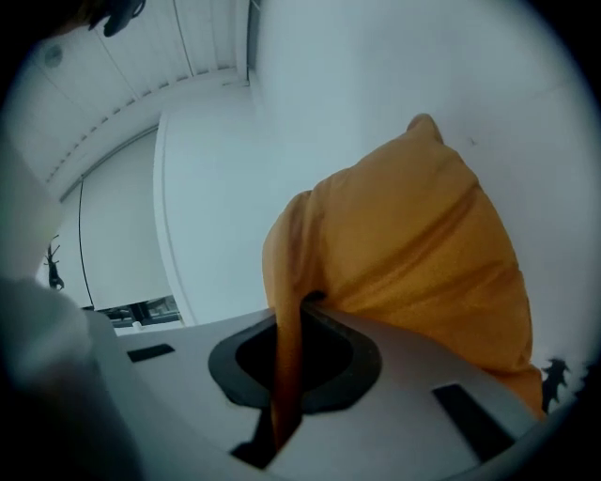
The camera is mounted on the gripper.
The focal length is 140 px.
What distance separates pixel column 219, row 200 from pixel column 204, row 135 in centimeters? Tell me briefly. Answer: Around 63.7cm, point to point.
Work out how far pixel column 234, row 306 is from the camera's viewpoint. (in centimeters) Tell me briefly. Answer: 92.0cm from the camera.
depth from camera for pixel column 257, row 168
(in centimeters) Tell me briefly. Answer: Close to 100.8cm.
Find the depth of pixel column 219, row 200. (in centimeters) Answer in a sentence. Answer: Its depth is about 93.0cm.
